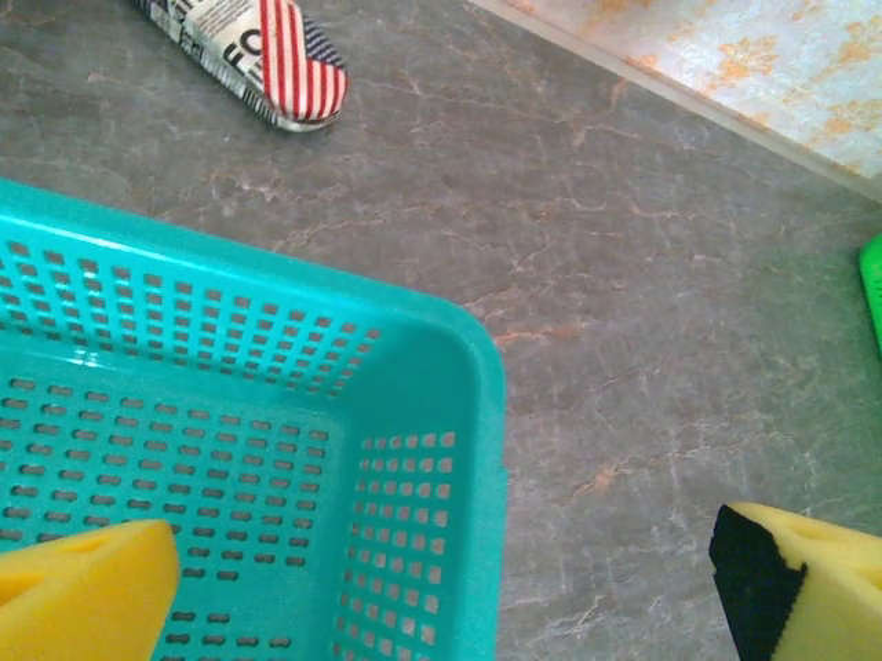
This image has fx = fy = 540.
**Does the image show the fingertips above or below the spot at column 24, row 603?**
above

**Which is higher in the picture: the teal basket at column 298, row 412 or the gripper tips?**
the teal basket at column 298, row 412

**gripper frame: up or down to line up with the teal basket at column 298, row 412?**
down

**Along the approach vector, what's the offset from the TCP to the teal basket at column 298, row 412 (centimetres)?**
16.8 cm

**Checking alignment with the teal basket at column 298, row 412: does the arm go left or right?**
left

